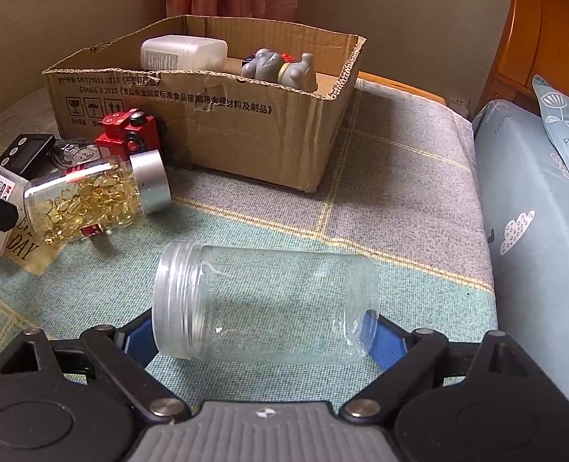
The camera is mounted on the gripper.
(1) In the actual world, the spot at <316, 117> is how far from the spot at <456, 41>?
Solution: 118.7 cm
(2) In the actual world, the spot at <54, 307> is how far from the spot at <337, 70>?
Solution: 39.9 cm
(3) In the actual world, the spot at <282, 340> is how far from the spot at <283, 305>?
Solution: 1.3 cm
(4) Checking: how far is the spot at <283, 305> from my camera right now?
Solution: 11.5 cm
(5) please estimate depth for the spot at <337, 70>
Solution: 39.0 cm
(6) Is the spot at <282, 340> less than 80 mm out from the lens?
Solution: No
